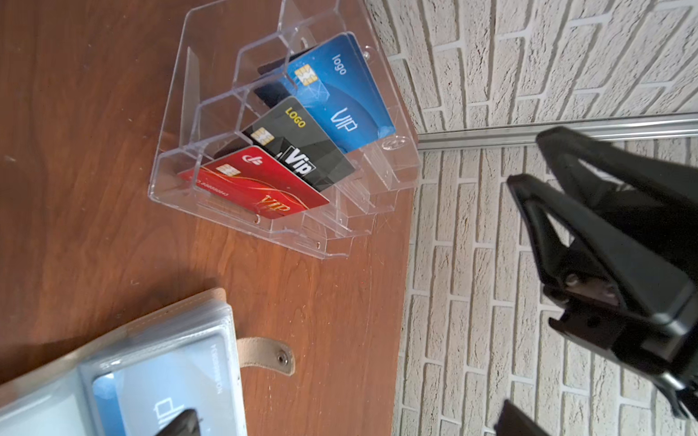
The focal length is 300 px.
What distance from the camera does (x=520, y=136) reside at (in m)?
0.717

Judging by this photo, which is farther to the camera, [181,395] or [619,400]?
[619,400]

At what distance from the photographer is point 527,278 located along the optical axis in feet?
2.182

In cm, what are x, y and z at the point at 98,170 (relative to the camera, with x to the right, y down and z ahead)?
(-11.4, -2.0, 14.0)

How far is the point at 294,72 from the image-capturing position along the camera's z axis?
0.161m

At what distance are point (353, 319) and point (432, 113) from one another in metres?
0.494

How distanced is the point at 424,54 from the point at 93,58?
513mm

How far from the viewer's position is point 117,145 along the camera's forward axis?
148 mm

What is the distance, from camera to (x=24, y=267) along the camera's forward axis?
11.6cm

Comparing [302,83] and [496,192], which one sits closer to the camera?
[302,83]

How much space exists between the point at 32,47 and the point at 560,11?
565 mm

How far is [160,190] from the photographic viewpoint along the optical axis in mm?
166

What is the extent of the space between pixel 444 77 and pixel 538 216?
47.2cm

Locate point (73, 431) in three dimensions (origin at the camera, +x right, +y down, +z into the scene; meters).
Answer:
(-0.109, 0.079, 0.113)

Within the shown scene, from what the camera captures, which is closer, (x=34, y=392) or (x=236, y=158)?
(x=34, y=392)

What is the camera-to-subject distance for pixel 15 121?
0.383ft

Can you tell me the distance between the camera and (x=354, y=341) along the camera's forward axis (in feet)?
1.402

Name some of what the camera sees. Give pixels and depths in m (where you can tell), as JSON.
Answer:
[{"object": "black VIP card", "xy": [300, 150], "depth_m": 0.183}, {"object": "red VIP card", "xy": [253, 186], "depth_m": 0.191}, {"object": "clear acrylic tiered rack", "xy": [188, 107]}, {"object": "beige card holder", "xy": [188, 307], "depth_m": 0.175}]
